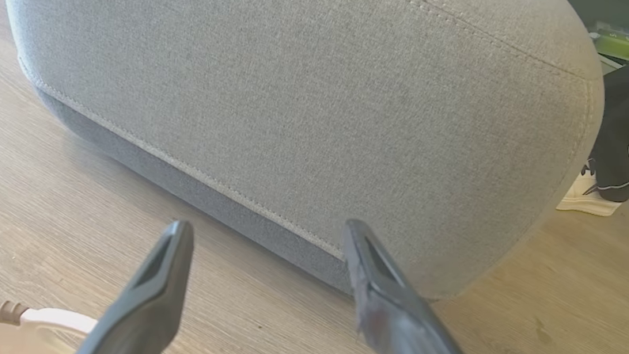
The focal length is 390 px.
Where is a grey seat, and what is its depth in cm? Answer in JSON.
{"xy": [325, 65], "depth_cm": 28.4}
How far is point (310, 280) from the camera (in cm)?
49.0
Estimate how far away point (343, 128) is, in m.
0.300
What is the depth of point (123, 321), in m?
0.071
